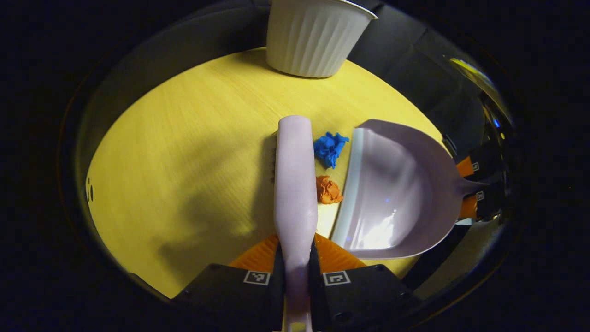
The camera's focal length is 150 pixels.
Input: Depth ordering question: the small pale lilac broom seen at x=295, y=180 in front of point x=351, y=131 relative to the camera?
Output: Yes
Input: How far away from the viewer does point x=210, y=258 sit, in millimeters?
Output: 121 millimeters
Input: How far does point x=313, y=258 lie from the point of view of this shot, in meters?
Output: 0.091 meters
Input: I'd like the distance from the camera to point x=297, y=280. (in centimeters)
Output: 8.4 centimeters
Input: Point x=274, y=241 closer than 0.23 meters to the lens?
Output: Yes
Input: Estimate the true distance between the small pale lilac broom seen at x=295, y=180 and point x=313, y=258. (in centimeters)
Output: 7.3 centimeters
